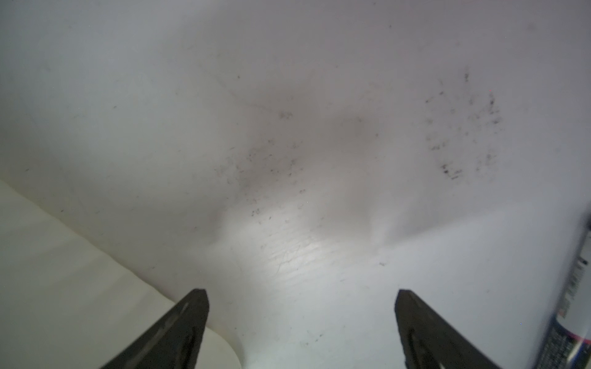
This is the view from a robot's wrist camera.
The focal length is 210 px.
Give the 3D distance separating point column 505, row 275 and point column 78, row 66. In millimeters, please. Approximately 249 mm.
how far away is point column 370, row 330 from point column 408, row 222
In millimeters, please. Approximately 73 mm.
From the camera, how far is point column 314, row 128 (millimeters)? Approximately 103 mm.
In this image, which is closer: point column 505, row 275 or point column 78, row 66? Point column 78, row 66.
